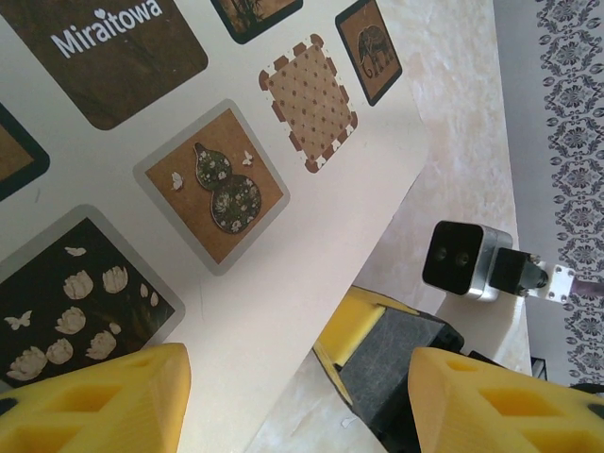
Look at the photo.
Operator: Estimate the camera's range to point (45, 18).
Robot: 78 mm
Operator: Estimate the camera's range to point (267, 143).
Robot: 119 mm
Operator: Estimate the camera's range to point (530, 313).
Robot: 635 mm
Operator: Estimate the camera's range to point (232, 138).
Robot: 110 mm
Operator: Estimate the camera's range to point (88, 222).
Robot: 83 mm
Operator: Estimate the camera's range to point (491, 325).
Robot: 196 mm
